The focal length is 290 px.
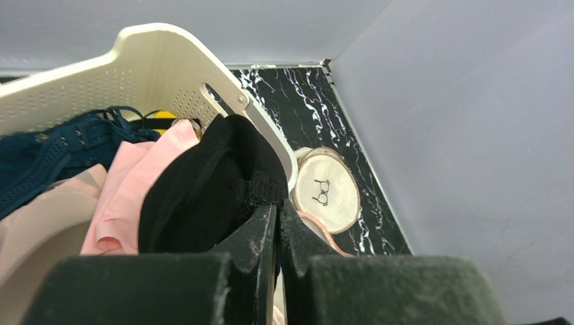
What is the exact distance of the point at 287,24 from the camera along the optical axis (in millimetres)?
616

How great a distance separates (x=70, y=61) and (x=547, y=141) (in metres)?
0.801

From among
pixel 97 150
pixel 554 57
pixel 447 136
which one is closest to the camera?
pixel 97 150

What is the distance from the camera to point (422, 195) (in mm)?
691

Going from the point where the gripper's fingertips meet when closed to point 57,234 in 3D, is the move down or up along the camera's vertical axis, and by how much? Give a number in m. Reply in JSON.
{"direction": "down", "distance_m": 0.049}

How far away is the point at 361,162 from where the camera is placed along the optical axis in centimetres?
72.4

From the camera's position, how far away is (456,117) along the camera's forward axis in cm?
60.1

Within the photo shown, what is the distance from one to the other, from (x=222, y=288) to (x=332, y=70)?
86.9 cm

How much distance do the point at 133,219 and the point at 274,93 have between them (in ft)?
1.454

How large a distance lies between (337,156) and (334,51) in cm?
32.6

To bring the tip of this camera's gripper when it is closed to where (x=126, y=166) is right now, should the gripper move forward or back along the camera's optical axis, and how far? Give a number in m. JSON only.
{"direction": "forward", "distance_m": 0.182}

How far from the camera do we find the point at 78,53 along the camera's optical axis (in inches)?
18.12

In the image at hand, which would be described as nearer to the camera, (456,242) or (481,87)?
(481,87)

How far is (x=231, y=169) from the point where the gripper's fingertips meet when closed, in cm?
3.4

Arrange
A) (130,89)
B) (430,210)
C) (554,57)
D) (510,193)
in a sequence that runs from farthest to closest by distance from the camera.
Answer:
(430,210), (510,193), (554,57), (130,89)

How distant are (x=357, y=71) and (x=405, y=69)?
0.453ft

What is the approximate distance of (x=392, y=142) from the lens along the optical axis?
0.728m

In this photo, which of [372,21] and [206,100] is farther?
[372,21]

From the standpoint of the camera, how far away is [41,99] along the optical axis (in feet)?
1.005

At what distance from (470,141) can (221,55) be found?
544mm

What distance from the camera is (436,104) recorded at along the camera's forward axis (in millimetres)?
628

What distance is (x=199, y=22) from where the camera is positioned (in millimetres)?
517

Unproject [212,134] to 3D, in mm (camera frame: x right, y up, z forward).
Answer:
(-39, 18, 166)

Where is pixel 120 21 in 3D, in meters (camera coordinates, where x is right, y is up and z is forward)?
(-0.251, 0.223, 0.449)

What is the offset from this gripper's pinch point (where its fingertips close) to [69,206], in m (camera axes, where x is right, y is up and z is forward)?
(-0.216, -0.023, 0.147)

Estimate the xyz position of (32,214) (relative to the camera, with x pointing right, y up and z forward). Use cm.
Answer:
(-24.1, -4.8, 27.9)

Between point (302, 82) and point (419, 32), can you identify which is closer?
point (419, 32)
